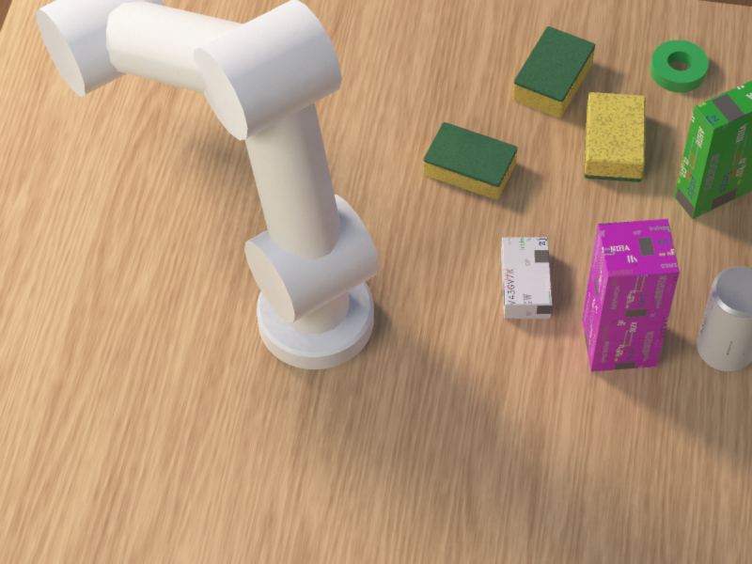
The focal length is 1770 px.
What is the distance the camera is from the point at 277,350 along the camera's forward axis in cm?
197.2

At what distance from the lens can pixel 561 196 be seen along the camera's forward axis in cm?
211.3

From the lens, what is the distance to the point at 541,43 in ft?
7.207

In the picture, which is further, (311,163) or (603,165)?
(603,165)

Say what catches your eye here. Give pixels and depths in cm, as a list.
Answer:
- sponge (554,71): 217.2 cm

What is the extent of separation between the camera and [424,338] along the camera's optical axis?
6.579 feet

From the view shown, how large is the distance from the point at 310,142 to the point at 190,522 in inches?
17.03

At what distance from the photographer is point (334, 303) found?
1930 mm

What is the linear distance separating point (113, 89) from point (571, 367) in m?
0.682

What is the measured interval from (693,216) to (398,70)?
41.8 cm

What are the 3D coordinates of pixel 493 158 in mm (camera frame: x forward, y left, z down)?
(2106, -140, -147)

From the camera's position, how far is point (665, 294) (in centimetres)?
185.6

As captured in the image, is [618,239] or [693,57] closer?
[618,239]

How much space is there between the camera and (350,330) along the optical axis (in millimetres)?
1971

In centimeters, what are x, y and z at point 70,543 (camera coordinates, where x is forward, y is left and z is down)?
(186.9, 32.2, 27.7)

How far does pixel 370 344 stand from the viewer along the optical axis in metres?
2.002

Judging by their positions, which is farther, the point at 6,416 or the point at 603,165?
the point at 603,165

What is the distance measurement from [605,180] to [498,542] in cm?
49.8
